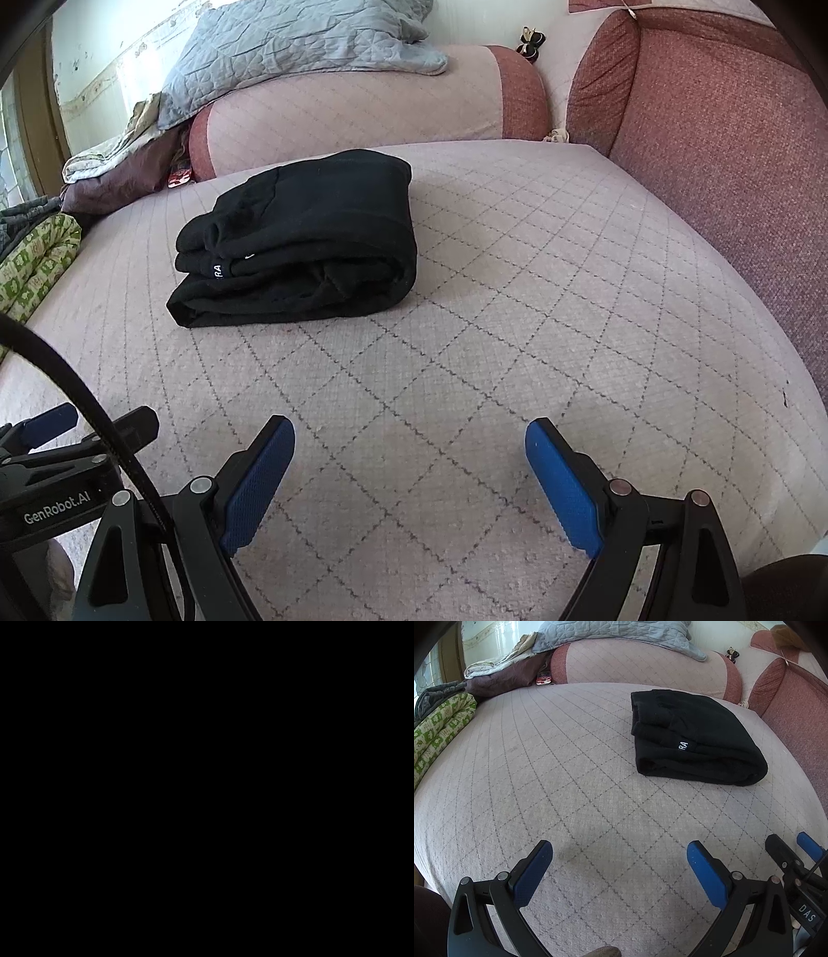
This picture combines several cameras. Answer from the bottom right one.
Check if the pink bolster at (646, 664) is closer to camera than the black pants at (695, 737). No.
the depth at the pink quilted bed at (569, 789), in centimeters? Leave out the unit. 15.9
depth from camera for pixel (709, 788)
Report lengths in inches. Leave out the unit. 6.6
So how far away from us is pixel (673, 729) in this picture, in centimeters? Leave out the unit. 15.8
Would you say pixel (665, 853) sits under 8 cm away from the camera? No.
